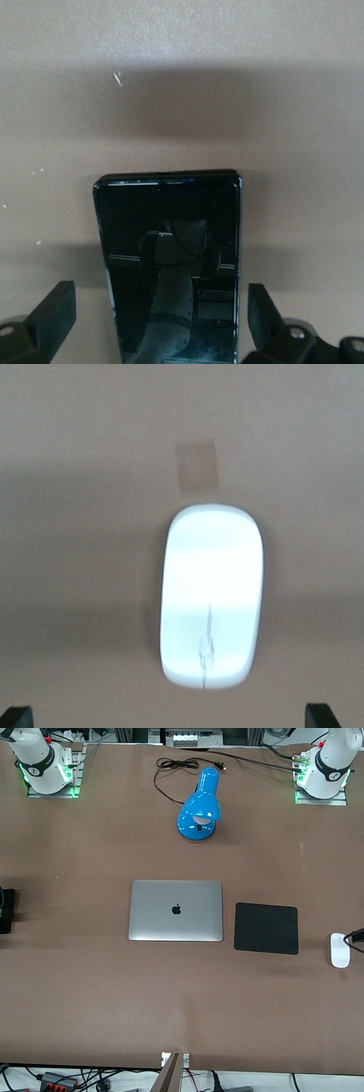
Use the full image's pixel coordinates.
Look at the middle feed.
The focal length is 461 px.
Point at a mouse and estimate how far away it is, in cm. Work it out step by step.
Position in the image: (212, 596)
Endpoints: (207, 687), (216, 505)
Apparent size = sqrt((216 - 207)^2 + (687 - 505)^2) = 182 px
Physical size ≈ 11.7 cm
Depth = focal length * physical size / apparent size = 461 * 11.7 / 182 = 29.6 cm
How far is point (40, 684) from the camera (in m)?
0.29
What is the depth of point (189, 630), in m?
0.29
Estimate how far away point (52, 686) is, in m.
0.29
